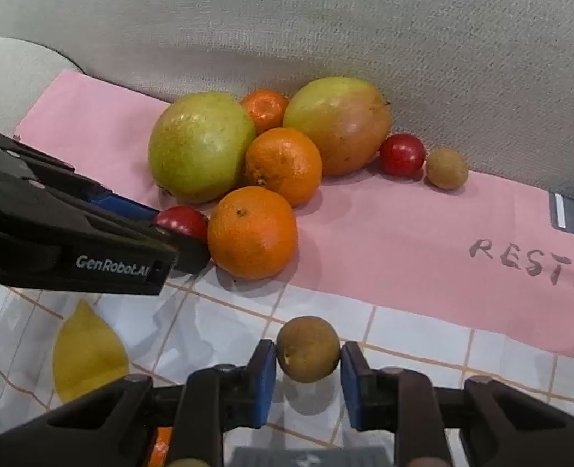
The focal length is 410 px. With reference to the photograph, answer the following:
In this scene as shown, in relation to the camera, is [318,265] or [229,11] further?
[229,11]

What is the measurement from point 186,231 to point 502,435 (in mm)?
178

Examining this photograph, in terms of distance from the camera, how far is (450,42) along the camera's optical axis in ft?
0.681

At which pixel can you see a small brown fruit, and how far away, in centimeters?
(308, 348), 13.5 centimeters

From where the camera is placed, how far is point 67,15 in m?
0.333

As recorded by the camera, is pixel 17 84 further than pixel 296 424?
Yes

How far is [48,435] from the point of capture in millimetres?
57

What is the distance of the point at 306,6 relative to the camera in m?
0.234

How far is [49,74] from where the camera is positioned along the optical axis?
0.362m

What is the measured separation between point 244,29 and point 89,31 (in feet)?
0.616

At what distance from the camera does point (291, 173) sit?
212mm

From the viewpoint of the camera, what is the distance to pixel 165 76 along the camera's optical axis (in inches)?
12.55

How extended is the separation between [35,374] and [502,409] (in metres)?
0.213

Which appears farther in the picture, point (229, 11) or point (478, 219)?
point (229, 11)

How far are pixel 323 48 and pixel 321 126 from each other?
0.064 m

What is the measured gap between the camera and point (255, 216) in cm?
19.1

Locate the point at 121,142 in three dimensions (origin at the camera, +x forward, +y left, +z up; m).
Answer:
(0.293, 0.129, 0.071)

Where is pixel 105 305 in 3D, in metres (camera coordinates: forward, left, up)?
(0.205, 0.100, -0.038)
